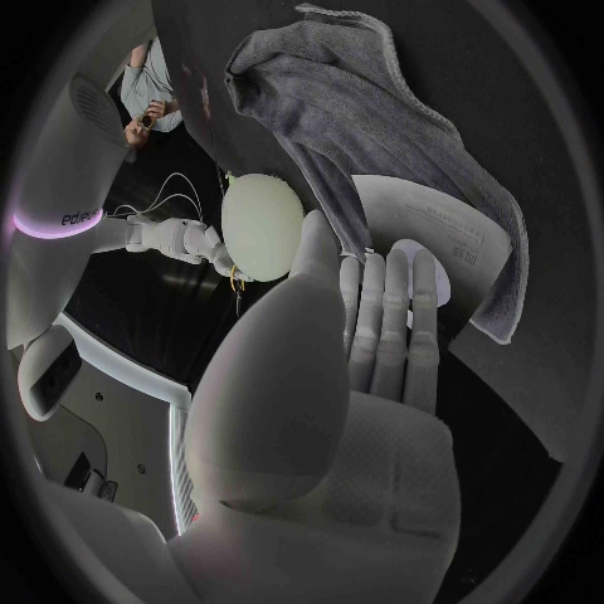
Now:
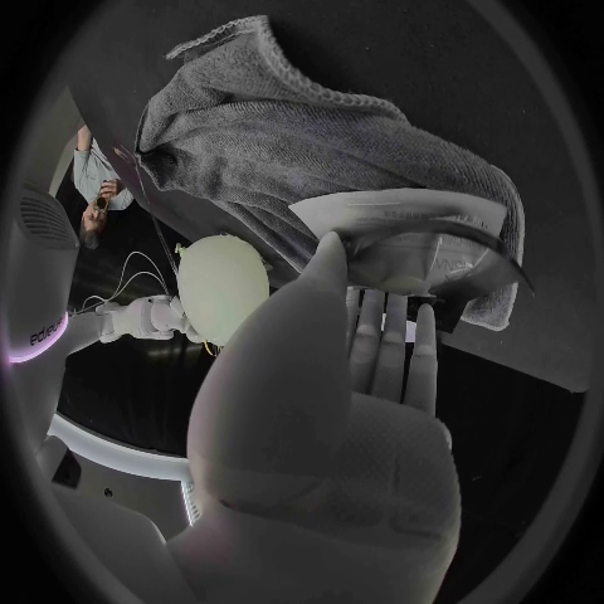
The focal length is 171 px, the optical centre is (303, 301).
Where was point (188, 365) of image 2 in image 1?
[200, 299]
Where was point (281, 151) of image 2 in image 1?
[364, 119]
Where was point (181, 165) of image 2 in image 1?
[263, 98]
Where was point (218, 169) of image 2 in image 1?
[298, 112]
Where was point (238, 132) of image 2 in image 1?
[330, 90]
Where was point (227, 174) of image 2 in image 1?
[305, 119]
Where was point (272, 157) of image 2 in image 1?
[356, 120]
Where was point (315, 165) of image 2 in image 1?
[388, 139]
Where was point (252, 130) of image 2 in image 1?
[343, 93]
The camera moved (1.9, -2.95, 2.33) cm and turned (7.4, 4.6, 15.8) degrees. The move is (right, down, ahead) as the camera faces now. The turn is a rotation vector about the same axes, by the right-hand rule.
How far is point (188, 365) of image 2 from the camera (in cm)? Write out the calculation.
In image 1: (200, 299)
Lens distortion: too large to triangulate
Depth by eye ≈ 108.3 cm
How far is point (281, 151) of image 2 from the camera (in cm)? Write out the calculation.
In image 1: (364, 119)
Lens distortion: too large to triangulate
Depth by eye ≈ 7.9 cm
